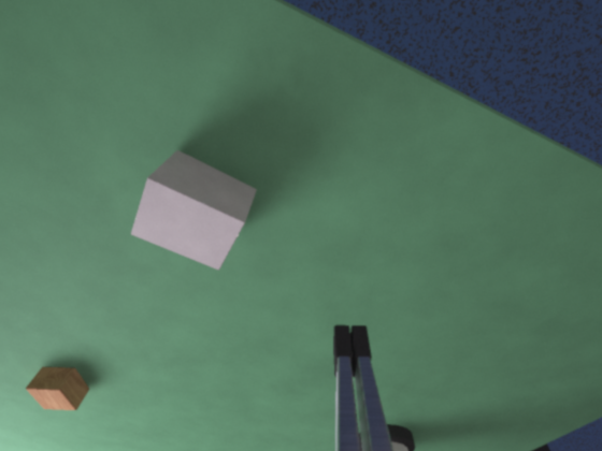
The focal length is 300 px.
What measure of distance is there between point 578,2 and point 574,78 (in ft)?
0.725

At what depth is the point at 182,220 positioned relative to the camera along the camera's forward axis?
0.216 meters

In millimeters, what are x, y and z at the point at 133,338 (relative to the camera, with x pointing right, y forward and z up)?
(-206, 381, -140)

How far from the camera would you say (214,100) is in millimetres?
219

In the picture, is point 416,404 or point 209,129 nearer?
point 209,129

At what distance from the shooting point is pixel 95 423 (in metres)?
0.517

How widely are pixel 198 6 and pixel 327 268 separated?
9.05 inches

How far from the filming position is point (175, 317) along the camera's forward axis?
0.355 meters

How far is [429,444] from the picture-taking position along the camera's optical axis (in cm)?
51.6

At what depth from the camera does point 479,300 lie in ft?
1.047

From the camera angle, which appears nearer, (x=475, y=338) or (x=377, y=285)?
(x=377, y=285)

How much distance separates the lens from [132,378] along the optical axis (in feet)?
1.421

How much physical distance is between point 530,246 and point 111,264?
1.333 ft

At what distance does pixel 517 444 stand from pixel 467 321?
355 mm

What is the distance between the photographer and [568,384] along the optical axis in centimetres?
40.1

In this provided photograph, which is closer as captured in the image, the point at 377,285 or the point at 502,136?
the point at 502,136

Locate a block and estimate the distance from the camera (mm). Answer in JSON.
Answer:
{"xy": [192, 209], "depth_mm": 211}

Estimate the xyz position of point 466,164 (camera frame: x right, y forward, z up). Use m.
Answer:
(0.130, 0.237, 0.048)
